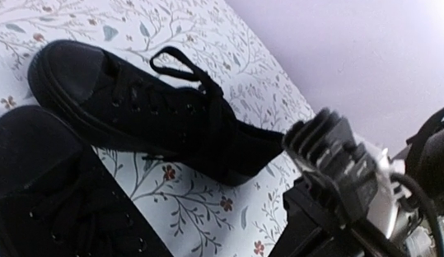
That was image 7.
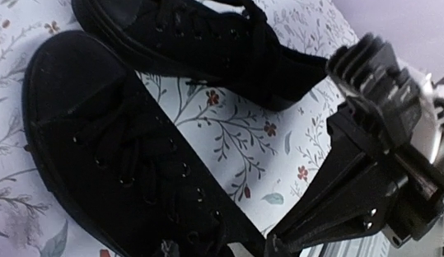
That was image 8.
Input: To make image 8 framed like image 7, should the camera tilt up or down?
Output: up
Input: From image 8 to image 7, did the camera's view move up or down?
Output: up
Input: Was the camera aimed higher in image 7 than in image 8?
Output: yes
